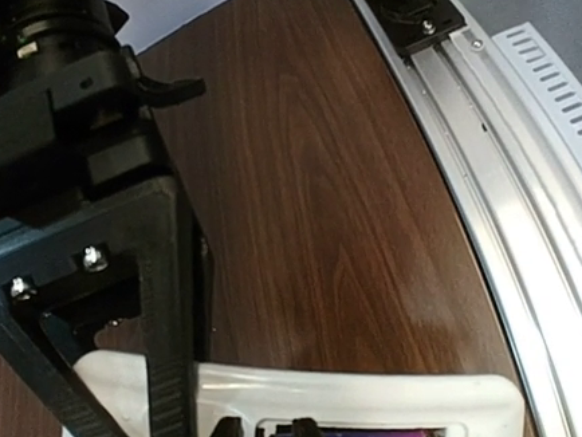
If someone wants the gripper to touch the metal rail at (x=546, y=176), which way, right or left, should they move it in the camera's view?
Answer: Right.
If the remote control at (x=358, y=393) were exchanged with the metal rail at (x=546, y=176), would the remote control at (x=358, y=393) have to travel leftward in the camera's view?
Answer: No.
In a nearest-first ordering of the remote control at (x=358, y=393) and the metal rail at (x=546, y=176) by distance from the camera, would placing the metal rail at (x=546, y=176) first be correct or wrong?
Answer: Wrong.
